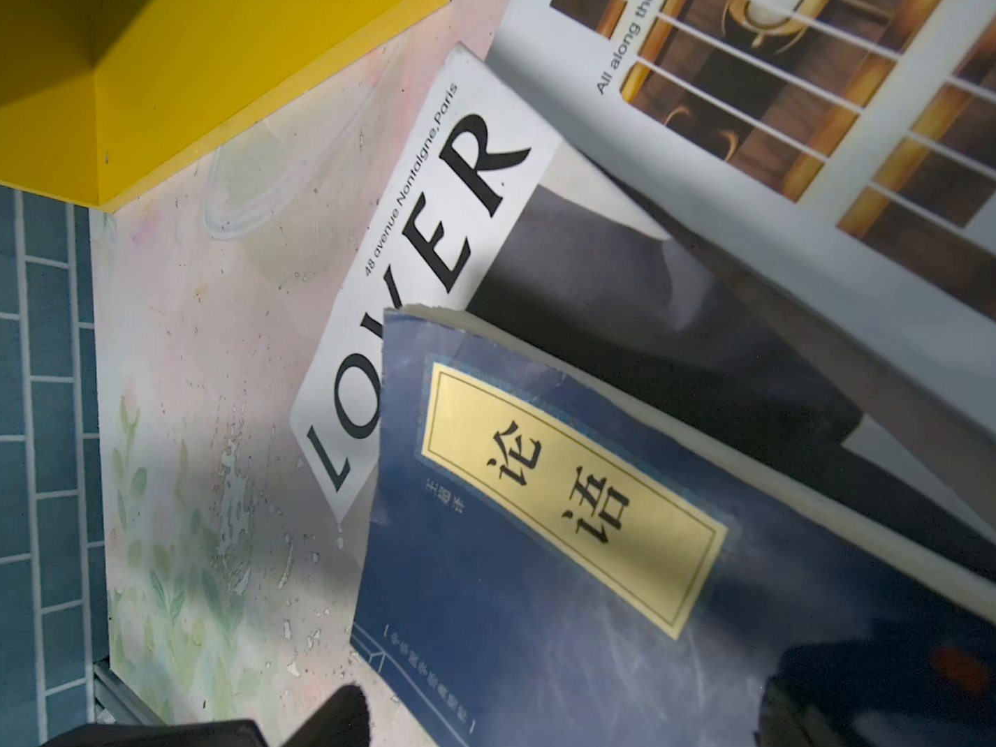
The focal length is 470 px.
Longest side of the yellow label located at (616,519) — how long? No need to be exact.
about 9 centimeters
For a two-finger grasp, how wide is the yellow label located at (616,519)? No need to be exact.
about 3 centimeters
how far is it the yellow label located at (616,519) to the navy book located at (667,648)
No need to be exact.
about 3 centimeters
